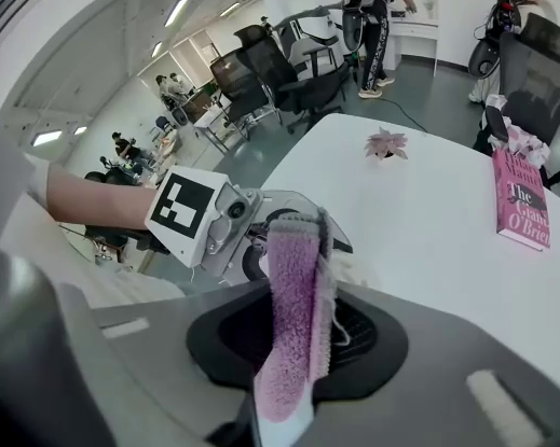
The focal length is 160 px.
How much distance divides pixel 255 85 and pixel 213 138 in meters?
1.038

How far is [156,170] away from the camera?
10.845 ft

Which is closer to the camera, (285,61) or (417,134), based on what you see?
(417,134)

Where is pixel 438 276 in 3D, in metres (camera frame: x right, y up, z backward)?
(0.287, -0.110, -0.217)

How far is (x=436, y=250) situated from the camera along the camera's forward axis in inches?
9.11

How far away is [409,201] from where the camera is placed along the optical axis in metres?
0.283

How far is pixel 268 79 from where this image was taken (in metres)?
1.081

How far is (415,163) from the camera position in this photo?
0.298 meters

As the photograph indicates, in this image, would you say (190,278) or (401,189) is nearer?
(401,189)

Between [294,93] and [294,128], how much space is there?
0.687m

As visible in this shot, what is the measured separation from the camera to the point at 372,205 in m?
0.319

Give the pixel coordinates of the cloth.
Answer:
[294,309]

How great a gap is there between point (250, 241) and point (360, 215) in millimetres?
257

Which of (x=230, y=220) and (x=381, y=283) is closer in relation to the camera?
(x=230, y=220)

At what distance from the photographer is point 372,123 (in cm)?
39.3

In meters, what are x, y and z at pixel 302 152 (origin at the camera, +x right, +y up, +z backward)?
(0.066, 0.217, -0.463)

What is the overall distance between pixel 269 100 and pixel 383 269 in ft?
5.982

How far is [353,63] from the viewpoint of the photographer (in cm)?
164.3
